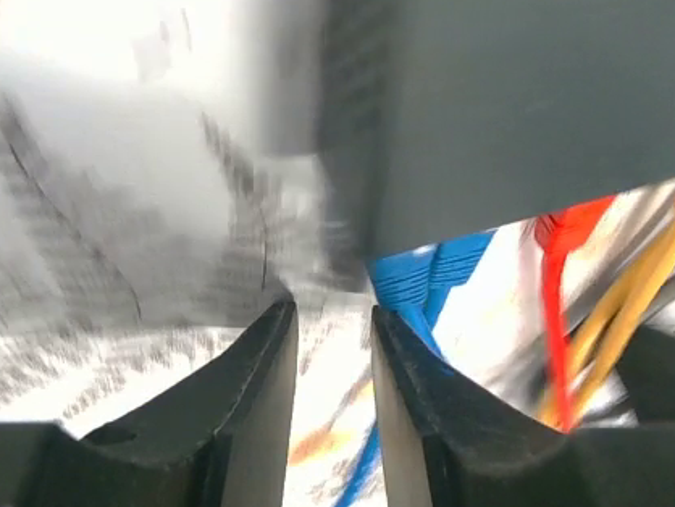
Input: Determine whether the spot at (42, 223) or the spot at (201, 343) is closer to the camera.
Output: spot at (42, 223)
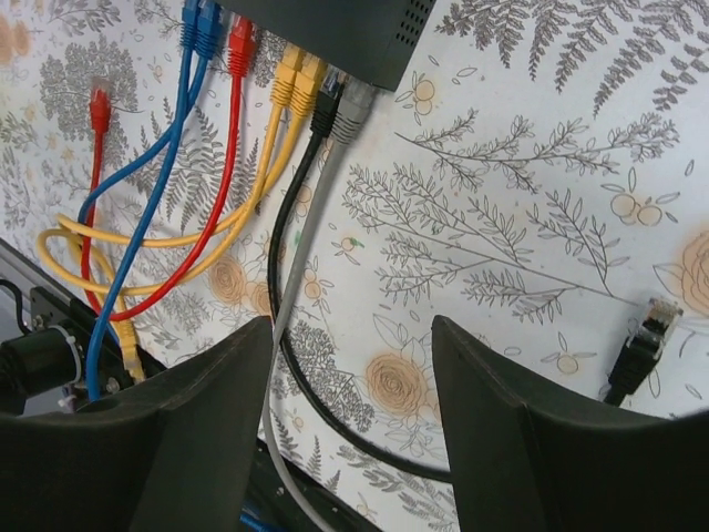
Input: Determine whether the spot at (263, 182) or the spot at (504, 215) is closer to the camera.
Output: spot at (504, 215)
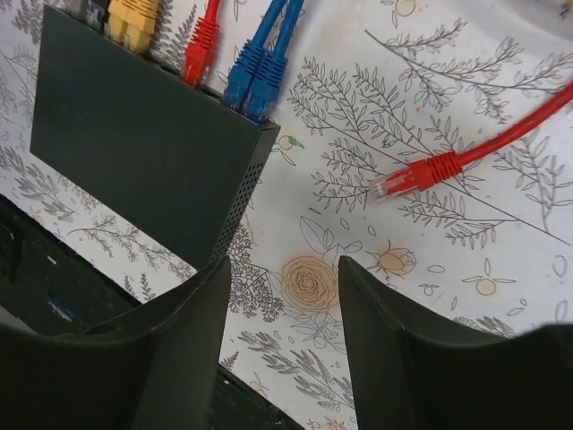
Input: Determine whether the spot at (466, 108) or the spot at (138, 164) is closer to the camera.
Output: spot at (466, 108)
